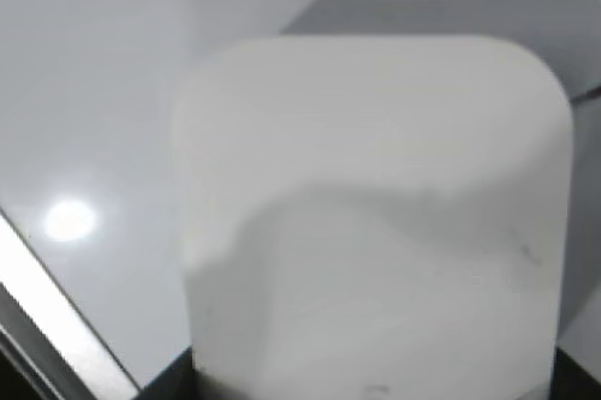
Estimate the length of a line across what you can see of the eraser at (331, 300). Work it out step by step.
Physical span ≈ 5.9 cm
Opposite edges: (188, 300), (559, 300)
Apparent span = 559 - 188 = 371 px
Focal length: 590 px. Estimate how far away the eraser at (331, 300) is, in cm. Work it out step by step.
Distance from the camera = focal length * physical span / apparent span = 590 * 5.9 / 371 = 9.4 cm
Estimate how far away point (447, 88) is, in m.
0.084
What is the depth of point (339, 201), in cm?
8.8
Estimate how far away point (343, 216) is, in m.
0.089
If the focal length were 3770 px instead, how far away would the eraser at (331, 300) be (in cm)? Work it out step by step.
Distance from the camera = focal length * physical span / apparent span = 3770 * 5.9 / 371 = 60.0 cm
